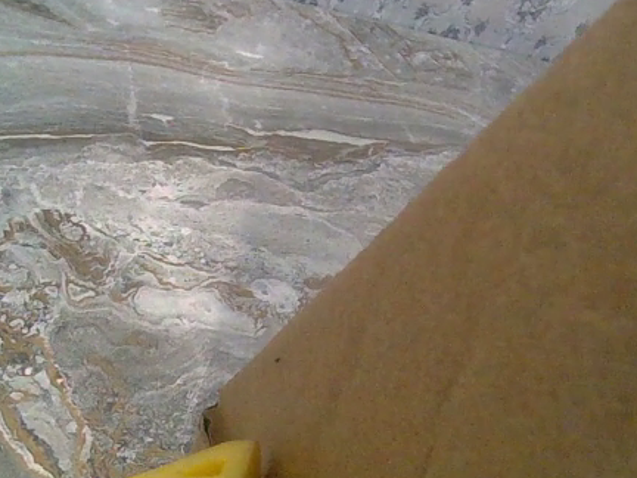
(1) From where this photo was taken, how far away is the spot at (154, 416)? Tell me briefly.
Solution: Roughly 6.3 inches.
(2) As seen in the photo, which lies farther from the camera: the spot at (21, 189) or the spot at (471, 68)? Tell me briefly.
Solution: It's the spot at (471, 68).
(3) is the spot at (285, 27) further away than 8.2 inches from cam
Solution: yes
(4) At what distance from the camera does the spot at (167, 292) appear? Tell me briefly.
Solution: Depth: 7.3 inches.
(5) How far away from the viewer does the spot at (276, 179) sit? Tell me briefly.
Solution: Close to 9.3 inches.
